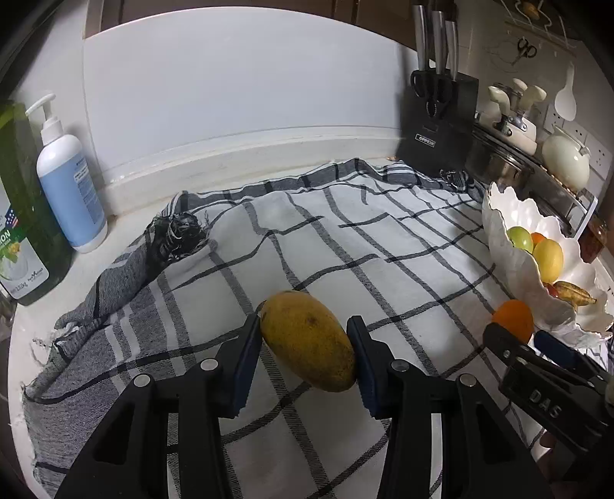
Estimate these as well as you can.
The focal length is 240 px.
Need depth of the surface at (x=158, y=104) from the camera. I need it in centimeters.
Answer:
19.3 cm
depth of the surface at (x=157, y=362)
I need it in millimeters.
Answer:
123 mm
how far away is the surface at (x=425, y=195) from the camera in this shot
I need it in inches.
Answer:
12.6 in
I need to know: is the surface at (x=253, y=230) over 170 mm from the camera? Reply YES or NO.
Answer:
YES
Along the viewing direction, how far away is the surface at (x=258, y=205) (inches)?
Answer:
8.9 in
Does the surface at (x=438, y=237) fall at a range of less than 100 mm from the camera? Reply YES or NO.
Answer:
NO
